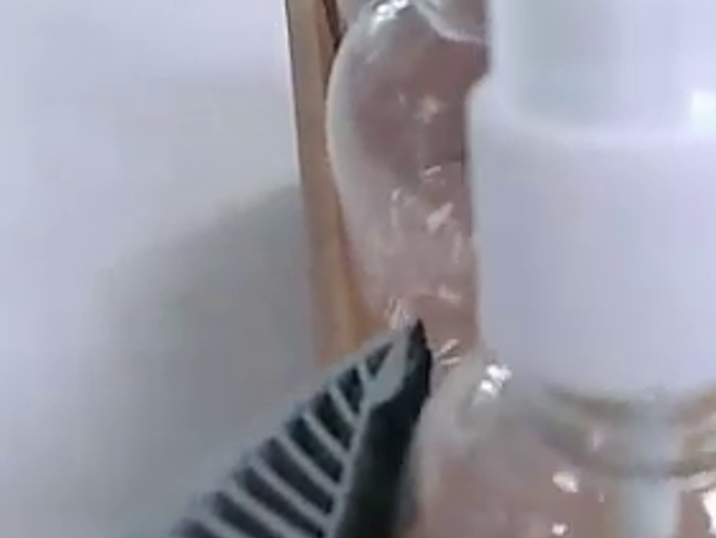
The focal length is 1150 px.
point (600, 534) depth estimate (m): 0.096
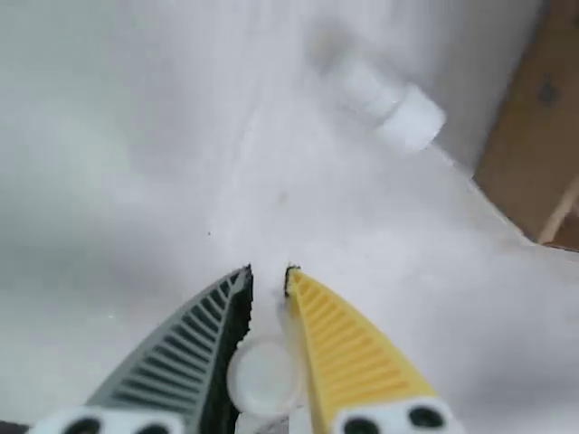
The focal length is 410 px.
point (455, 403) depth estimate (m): 0.243
